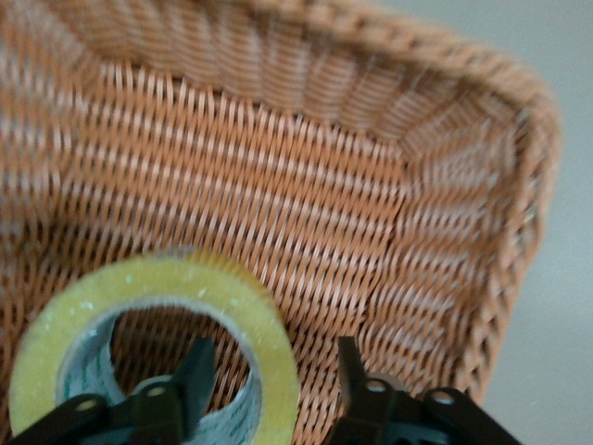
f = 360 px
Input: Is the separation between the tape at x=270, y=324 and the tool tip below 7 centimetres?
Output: yes
